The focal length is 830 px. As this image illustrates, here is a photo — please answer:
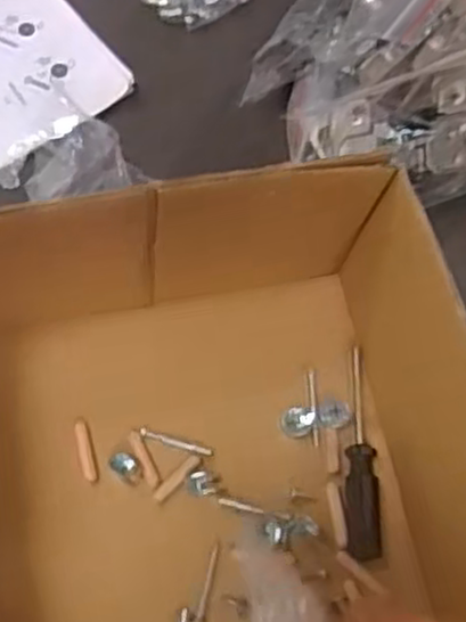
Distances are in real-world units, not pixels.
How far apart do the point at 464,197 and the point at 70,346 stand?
0.225 metres

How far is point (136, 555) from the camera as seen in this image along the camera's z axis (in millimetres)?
370

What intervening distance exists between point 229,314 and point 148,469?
0.085 m

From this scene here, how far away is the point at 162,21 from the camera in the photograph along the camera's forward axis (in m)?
0.491

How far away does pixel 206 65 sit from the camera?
0.478 metres

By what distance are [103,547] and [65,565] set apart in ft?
0.061

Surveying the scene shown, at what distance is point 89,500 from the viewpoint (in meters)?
0.375

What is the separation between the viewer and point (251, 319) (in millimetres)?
408

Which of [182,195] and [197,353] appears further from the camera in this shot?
[197,353]

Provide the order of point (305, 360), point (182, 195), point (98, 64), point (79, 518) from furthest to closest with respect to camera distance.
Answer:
point (98, 64) > point (305, 360) > point (79, 518) > point (182, 195)

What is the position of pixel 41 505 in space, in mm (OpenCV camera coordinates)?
(-87, 88, 366)

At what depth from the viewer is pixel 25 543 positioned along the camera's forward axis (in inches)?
14.13

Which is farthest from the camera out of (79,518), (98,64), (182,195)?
(98,64)

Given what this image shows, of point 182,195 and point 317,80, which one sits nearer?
point 182,195

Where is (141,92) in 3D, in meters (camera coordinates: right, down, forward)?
(-0.052, -0.123, 0.468)

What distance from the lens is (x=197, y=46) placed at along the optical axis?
48.7cm

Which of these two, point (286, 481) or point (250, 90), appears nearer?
point (286, 481)

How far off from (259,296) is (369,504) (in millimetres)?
111

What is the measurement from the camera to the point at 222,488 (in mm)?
386

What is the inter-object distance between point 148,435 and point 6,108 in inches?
8.04

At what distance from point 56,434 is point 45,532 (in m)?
0.044

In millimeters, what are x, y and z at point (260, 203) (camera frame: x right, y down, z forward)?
(11, -45, 347)

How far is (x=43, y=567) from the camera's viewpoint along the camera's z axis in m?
0.359
